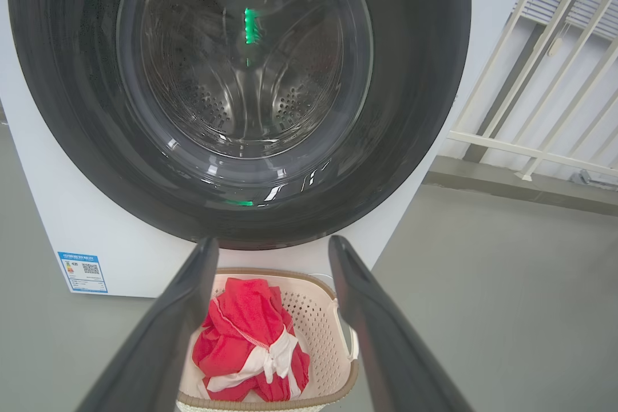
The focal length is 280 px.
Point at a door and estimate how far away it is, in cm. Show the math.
Pixel: (392, 114)
Edges: (47, 125), (442, 125)
Size in pixels = 442 − 47 = 395 px
Physical size ≈ 48.0 cm
Depth = focal length × physical size ÷ size in pixels = 280 × 48.0 ÷ 395 = 34.0 cm
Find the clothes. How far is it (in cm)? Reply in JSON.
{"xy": [244, 338], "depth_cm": 40.3}
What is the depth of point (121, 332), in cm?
50.8
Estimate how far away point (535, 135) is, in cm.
140.3
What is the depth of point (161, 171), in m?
0.384
